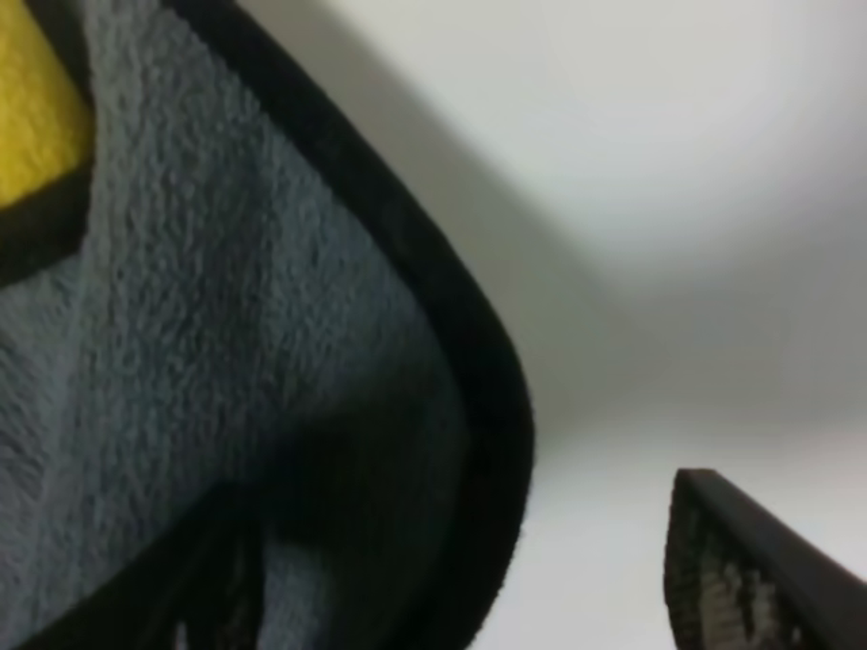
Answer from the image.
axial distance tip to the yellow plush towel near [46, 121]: 18 millimetres.
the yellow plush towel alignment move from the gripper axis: 58 millimetres to the left, 57 millimetres up.
